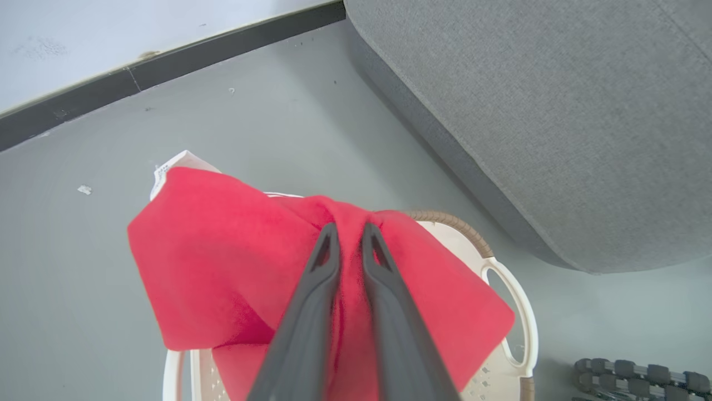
is the spot at (141, 94) closer than 32 inches to the camera
(Y/N)

Y

I need to know which is nearer the camera, the spot at (151, 61) or the spot at (226, 88).

The spot at (151, 61)

Tell me which of the spot at (578, 384) and the spot at (72, 87) is more distant from the lens.

The spot at (578, 384)

distance from camera to the spot at (505, 57)? Measure in inches.

10.6 inches

Estimate depth: the spot at (592, 111). Measure in inches.

9.4 inches

Compute the norm of the vector from the spot at (578, 384) to the spot at (141, 94). Measure in inches.

31.5 inches

